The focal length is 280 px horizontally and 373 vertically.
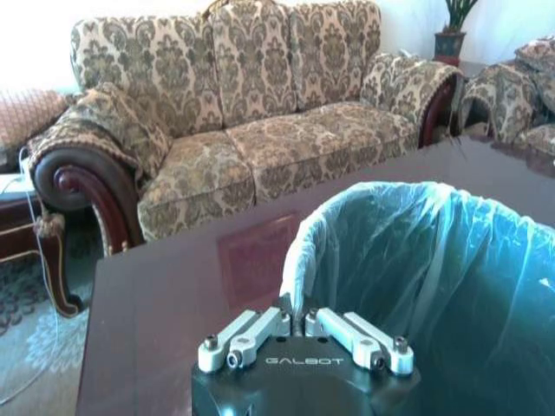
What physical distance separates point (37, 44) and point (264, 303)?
6.226 feet

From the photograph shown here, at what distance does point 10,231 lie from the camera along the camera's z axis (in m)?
1.18

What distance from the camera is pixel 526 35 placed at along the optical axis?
105.94 inches

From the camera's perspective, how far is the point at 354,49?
2.09 metres

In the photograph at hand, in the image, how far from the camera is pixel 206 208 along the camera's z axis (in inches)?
52.83

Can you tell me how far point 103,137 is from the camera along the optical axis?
1.23 m

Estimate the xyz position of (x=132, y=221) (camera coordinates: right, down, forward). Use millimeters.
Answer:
(-680, 38, 1278)

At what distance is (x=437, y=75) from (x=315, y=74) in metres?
0.78

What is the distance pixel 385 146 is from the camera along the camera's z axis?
5.460 ft

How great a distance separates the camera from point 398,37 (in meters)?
2.64

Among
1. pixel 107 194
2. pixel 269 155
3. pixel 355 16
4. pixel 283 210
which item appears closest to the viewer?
pixel 283 210

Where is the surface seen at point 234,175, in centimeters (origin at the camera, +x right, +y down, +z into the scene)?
(-23.1, -12.8, 138.4)

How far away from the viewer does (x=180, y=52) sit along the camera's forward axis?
5.485ft

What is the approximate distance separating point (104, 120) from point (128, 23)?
0.57 meters

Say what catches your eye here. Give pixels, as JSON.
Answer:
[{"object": "trash bin", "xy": [407, 259]}]

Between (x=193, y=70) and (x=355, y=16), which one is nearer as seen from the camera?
(x=193, y=70)

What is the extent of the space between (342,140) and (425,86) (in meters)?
0.64
